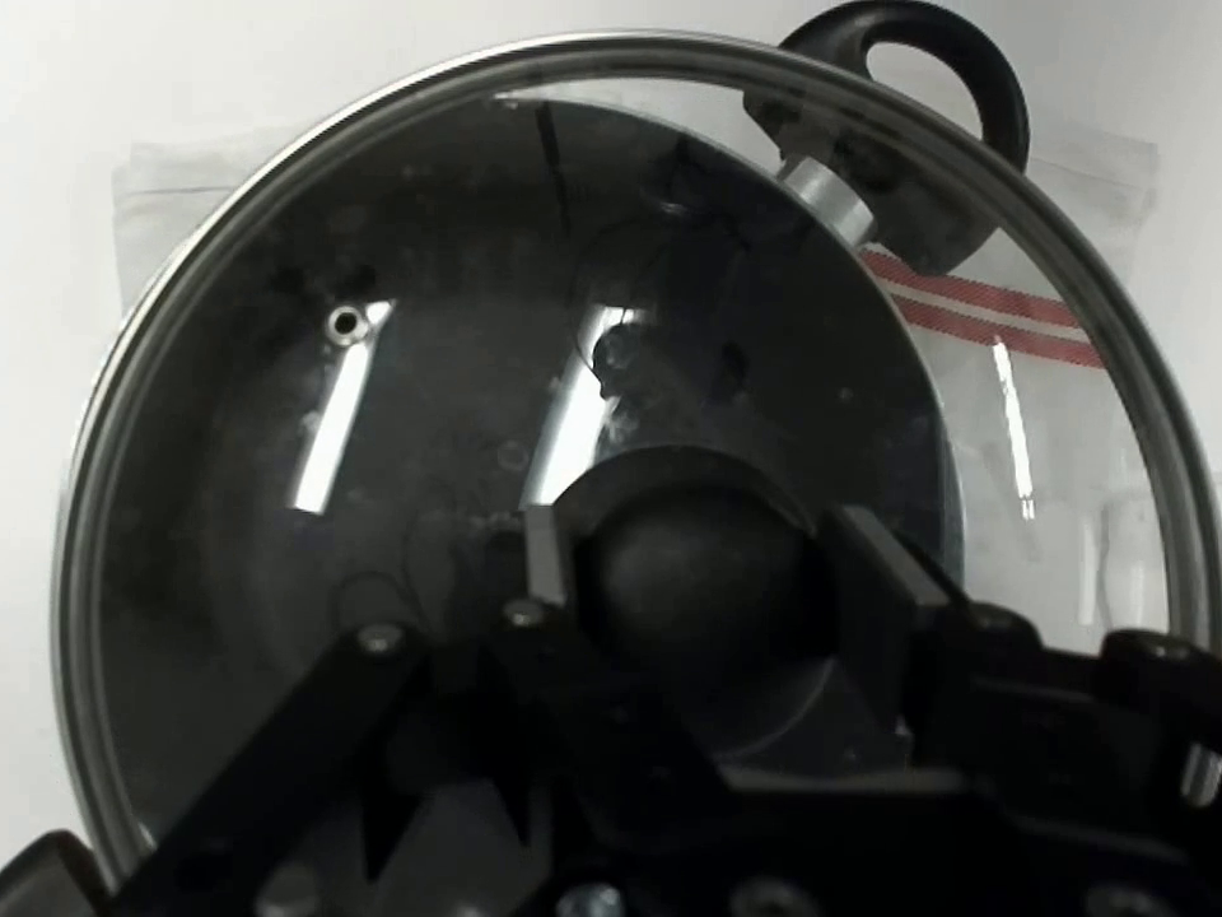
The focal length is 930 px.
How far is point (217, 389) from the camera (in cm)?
21.6
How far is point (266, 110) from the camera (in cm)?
36.5
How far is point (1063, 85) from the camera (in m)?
0.40
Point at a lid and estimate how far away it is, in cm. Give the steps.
Position in the image: (537, 278)
Endpoints: (64, 512), (1121, 291)
Apparent span = √((1121 − 64)² + (512 − 291)²) = 1080 px
Physical span ≈ 24.1 cm
Depth = focal length × physical span / apparent span = 930 × 24.1 / 1080 = 20.8 cm
